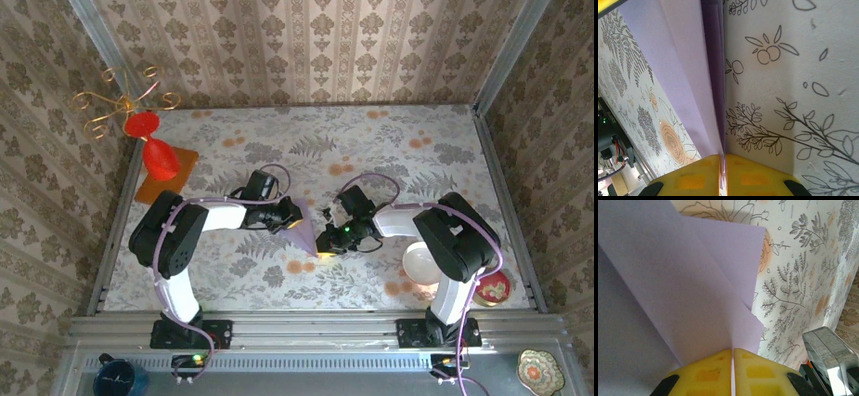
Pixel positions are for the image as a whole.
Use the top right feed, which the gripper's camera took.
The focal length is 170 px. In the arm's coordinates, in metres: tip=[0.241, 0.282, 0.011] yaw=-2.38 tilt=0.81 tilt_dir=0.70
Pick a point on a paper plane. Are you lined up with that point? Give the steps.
Paper plane: pixel (681, 58)
Going straight down, the gripper lands at: (726, 159)
Offset right in the picture ≈ -0.029 m
Offset up in the picture ≈ 0.054 m
Picture right, in the arm's axes = (cos(yaw), sin(yaw)) = (cos(-2.38), sin(-2.38)) = (-0.724, -0.690)
Picture up, in the arm's axes = (-sin(yaw), cos(yaw)) = (0.690, -0.724)
Move = offset right × picture right + offset up × picture up = -0.029 × (-0.724, -0.690) + 0.054 × (0.690, -0.724) = (0.058, -0.019) m
New position = tip + move = (0.241, 0.282) + (0.058, -0.019) = (0.299, 0.263) m
Distance to move = √(0.058² + (-0.019)²) = 0.061 m
Lined up (within 0.02 m)? 0.061 ≥ 0.02, so no
